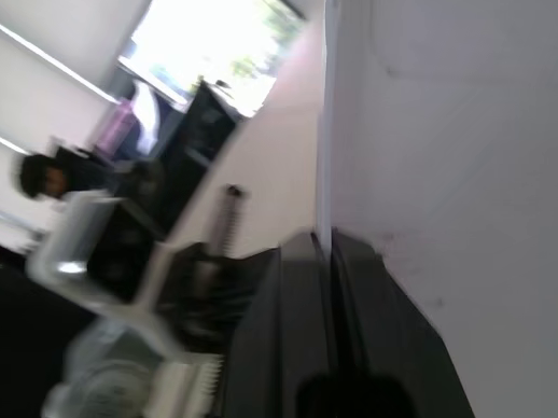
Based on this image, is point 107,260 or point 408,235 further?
point 107,260

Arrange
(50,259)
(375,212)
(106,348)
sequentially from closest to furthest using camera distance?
(375,212), (50,259), (106,348)

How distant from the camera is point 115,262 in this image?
0.187 meters

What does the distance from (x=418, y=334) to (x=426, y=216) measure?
0.055 metres

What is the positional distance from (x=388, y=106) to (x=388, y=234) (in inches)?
1.42

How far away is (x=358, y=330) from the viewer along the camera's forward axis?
0.064 meters

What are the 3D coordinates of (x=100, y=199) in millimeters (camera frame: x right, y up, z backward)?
(-83, 4, -197)

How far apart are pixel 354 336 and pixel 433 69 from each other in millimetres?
89

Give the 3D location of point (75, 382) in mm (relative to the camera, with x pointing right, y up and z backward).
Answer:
(-130, -111, -270)

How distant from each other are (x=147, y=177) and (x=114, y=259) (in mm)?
58

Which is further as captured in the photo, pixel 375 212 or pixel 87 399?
pixel 87 399

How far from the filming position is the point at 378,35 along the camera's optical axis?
0.392 ft

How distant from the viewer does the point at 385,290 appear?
0.070 metres

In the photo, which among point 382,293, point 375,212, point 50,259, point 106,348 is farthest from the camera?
point 106,348

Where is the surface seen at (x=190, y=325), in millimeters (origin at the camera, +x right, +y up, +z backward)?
(-43, -56, -204)

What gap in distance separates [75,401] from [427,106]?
0.275 m

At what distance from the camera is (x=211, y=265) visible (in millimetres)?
215

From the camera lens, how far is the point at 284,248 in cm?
8.4

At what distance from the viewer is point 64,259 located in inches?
6.79

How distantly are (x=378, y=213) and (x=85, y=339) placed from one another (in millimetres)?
250

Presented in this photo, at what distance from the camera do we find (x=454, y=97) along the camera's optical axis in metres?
0.122

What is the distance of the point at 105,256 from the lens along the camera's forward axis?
183 millimetres

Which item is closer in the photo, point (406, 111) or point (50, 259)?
point (406, 111)
